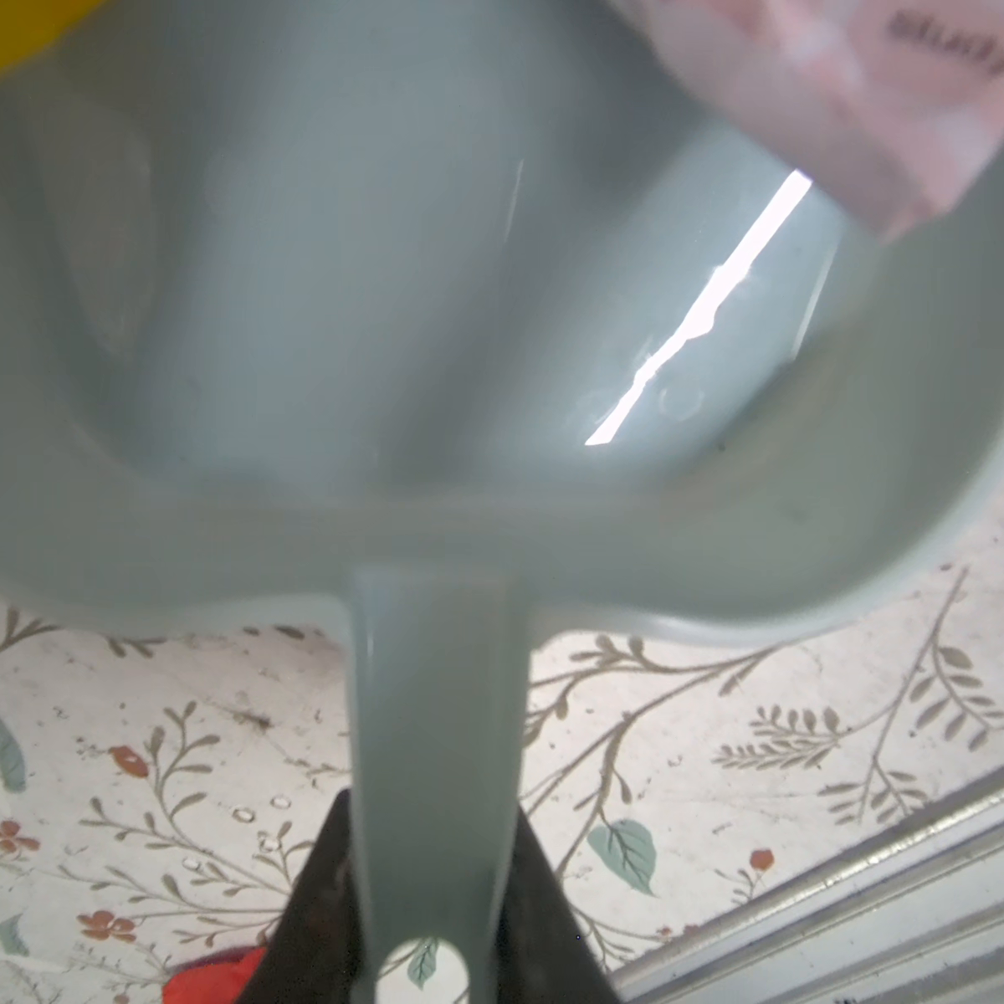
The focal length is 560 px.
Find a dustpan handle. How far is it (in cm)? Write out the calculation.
Location: (452, 848)
Opposite edges: (354, 783), (517, 787)
Size in the image = sqrt((517 - 354)**2 + (787 - 783)**2) = 163 px
Actual size ~ 2.0 cm
Distance from the camera = focal length * actual size / size in the image = 560 * 2.0 / 163 = 6.9 cm
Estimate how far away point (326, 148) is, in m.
0.072
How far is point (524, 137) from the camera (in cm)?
7.0
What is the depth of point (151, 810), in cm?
14.4
